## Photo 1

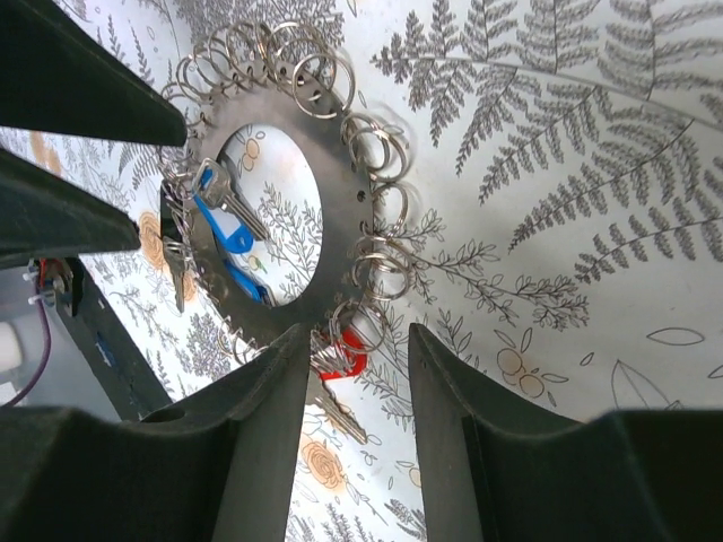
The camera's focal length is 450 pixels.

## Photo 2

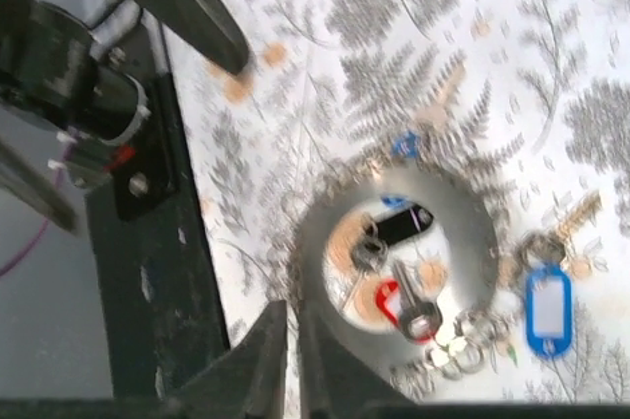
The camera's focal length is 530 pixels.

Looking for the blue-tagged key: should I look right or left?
right
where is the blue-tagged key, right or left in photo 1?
left
